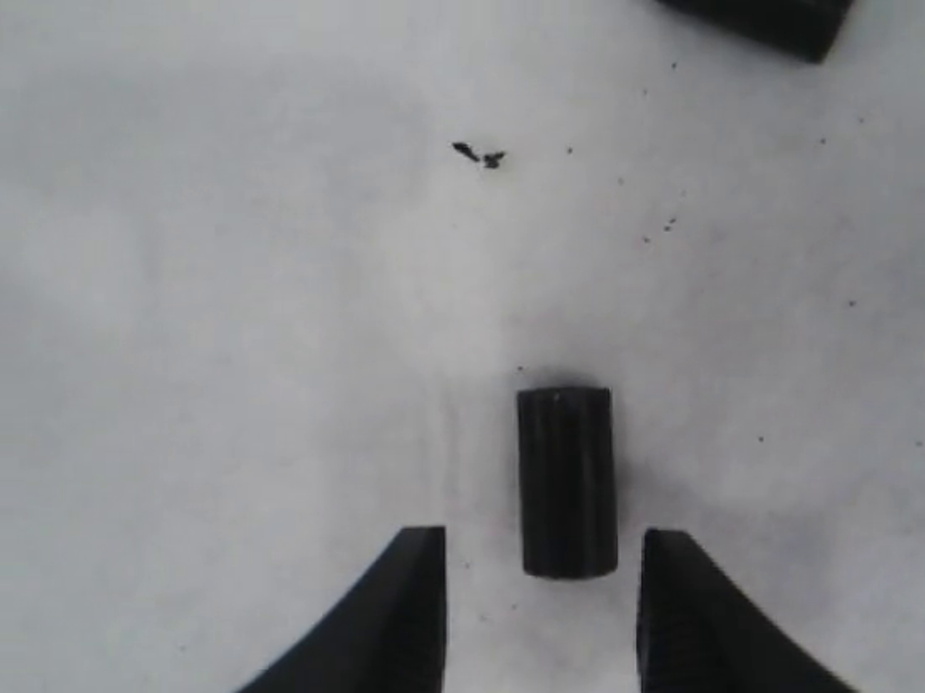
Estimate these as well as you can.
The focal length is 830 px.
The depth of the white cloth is 16.8 cm.
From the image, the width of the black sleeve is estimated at 1.8 cm.
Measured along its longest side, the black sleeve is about 3.4 cm.
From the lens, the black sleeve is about 14.5 cm away.
